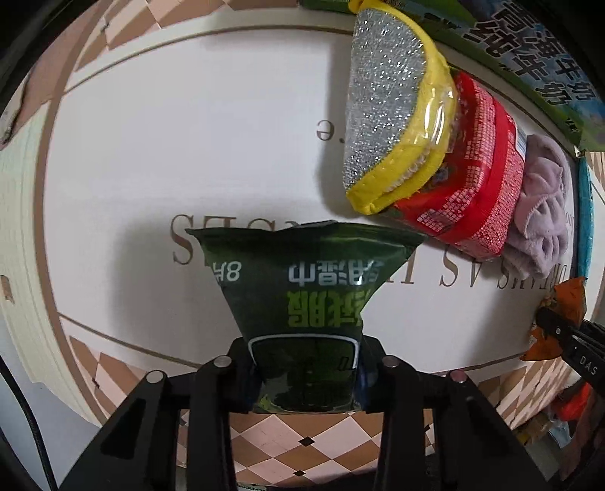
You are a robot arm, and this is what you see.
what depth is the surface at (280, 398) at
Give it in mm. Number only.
79
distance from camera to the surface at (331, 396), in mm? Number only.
78
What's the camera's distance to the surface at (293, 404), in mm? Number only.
79
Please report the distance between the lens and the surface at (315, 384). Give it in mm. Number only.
77
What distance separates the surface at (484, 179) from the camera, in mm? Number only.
76
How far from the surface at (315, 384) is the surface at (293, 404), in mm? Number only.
14
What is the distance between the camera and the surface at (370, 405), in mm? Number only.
62
